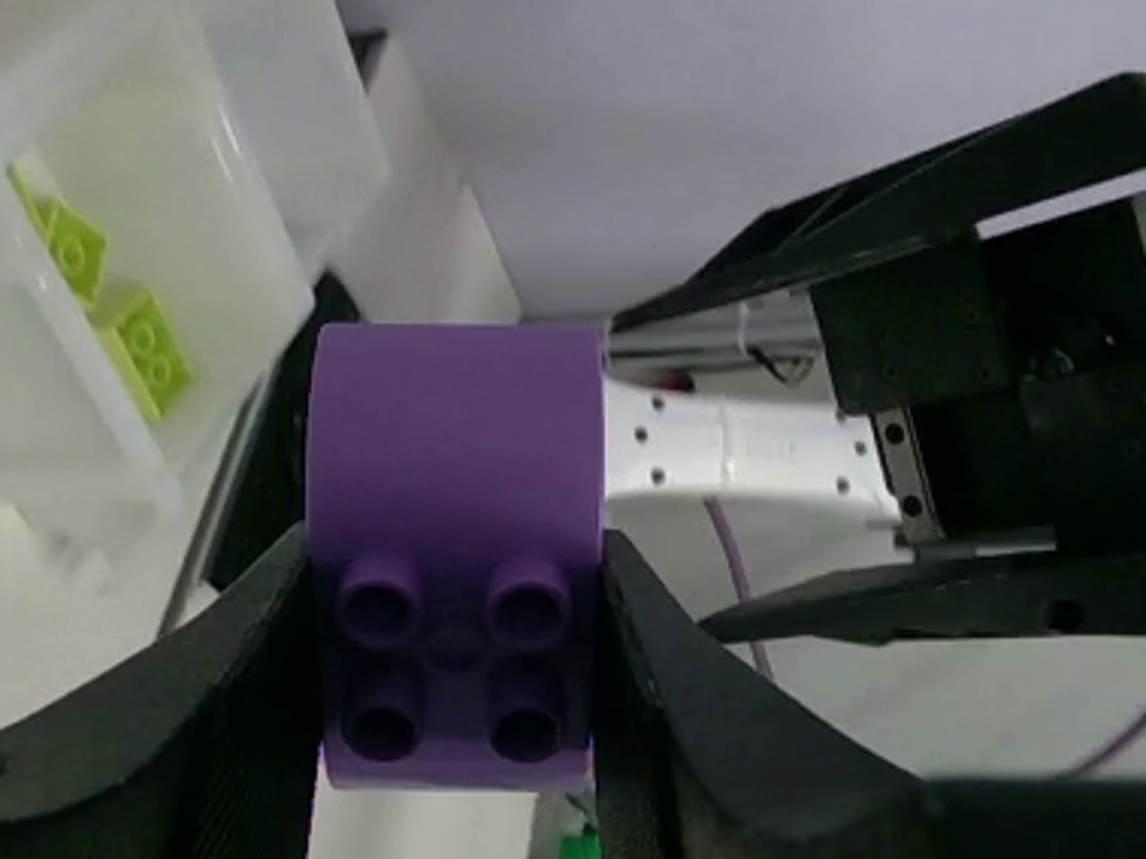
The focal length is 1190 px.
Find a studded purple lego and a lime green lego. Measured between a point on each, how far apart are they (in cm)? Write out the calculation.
Studded purple lego: pixel (455, 437), depth ≈ 12.0 cm
Lime green lego: pixel (131, 325), depth ≈ 47.7 cm
Offset in the image plane ≈ 15.0 cm
Depth offset = 47.7 - 12.0 = 35.7 cm
Straight-line distance = √(offset in the image plane² + depth offset²) = √(15.0² + 35.7²) = 38.7 cm
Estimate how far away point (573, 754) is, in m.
0.130
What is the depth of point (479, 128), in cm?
80.7
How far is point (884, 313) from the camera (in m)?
0.296
